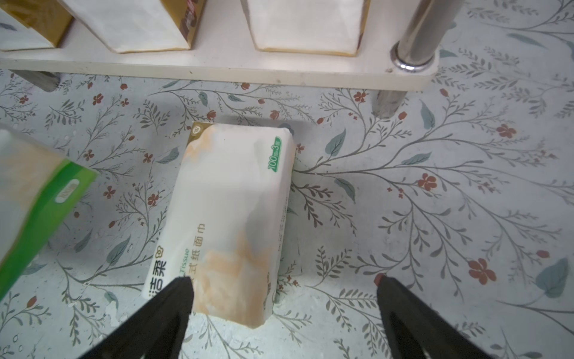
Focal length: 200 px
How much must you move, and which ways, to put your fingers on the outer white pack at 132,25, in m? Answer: 0.132 m left, then 0.119 m up, then 0.143 m forward.
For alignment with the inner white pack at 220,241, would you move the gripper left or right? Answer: Left.
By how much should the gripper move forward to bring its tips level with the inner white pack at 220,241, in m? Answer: 0.043 m.
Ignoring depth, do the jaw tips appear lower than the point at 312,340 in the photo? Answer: No.
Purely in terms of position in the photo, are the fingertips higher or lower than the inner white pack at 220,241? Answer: Lower.
